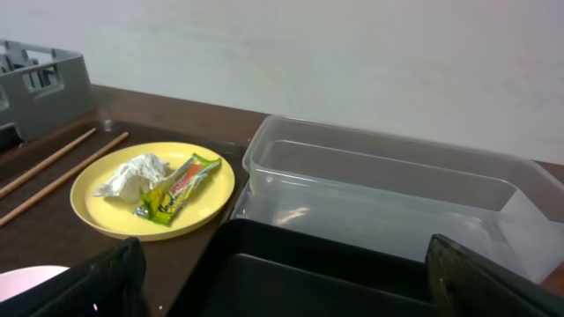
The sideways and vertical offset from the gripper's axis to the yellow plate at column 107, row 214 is 0.193 meters left and 0.118 meters down.
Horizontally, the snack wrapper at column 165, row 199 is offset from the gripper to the left.
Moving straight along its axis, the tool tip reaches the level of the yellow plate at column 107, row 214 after 0.188 meters.
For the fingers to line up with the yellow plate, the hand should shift 0.193 meters left.
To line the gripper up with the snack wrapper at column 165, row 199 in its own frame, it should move 0.132 meters left and 0.109 meters down.
